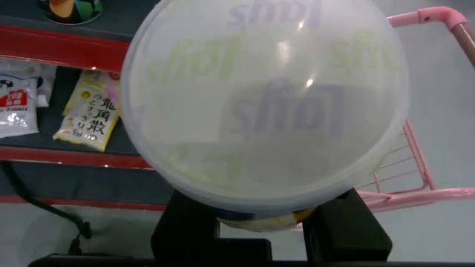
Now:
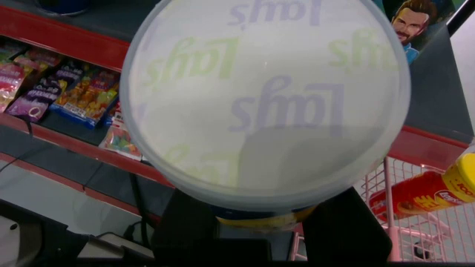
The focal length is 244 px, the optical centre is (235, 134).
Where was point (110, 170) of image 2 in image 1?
out of view
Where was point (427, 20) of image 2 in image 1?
out of view
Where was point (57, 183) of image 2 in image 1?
out of view
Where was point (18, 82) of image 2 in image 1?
out of view
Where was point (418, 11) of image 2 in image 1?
out of view
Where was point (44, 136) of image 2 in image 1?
out of view
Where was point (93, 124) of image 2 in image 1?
out of view
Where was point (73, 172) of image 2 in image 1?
out of view
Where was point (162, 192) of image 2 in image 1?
[46, 172]
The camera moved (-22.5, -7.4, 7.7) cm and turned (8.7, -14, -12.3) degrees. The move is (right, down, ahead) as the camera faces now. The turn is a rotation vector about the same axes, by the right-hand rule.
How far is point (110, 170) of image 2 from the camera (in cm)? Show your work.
Same point in image 1: out of view, so can't triangulate
Depth by eye ≈ 106.3 cm
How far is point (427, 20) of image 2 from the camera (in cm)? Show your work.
Same point in image 1: out of view, so can't triangulate
Depth by eye ≈ 18.1 cm
